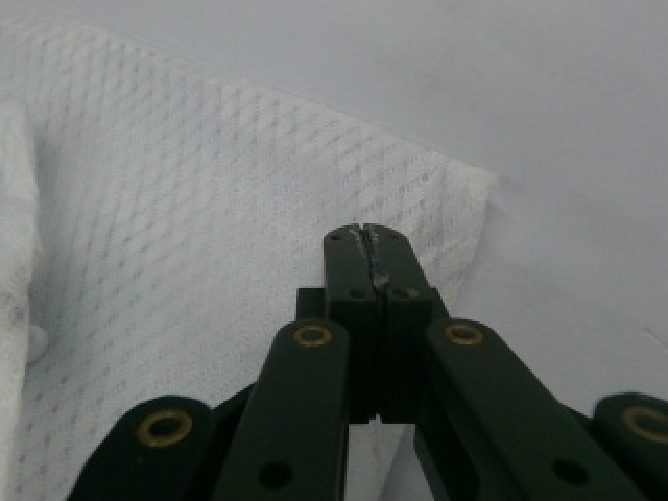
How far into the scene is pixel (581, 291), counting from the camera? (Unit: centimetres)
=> 10.8 centimetres
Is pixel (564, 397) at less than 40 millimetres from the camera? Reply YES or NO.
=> NO
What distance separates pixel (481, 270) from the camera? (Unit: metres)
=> 0.114 metres
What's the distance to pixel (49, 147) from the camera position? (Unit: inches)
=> 6.0 inches
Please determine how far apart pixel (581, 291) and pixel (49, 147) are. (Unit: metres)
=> 0.167 metres
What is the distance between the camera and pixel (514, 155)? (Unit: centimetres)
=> 12.3 centimetres
